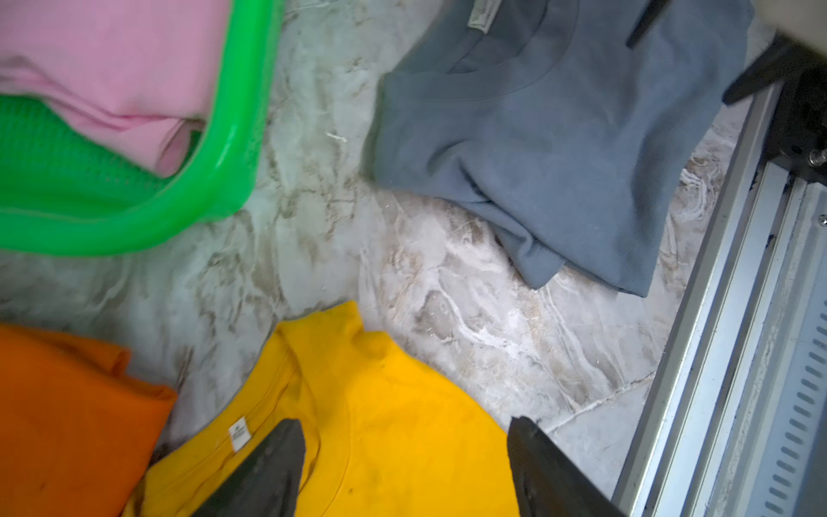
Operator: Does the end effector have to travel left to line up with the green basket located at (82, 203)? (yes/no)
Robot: Yes.
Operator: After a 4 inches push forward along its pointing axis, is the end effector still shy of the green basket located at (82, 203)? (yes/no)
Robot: Yes.
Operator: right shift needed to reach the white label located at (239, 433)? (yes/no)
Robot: No.
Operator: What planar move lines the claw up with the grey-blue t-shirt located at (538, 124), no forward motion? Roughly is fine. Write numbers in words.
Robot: Right by four inches, up by three inches.
